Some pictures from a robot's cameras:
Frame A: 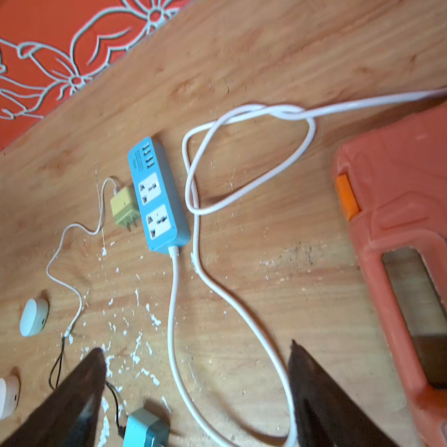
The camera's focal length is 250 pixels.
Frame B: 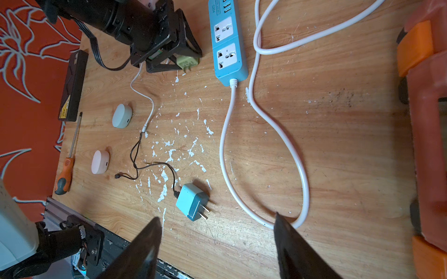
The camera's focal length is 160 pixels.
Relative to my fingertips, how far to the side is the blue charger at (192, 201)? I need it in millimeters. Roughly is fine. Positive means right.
-45
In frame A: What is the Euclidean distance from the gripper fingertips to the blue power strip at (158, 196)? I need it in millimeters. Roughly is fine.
261
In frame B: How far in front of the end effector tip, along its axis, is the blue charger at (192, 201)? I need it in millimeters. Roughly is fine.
121
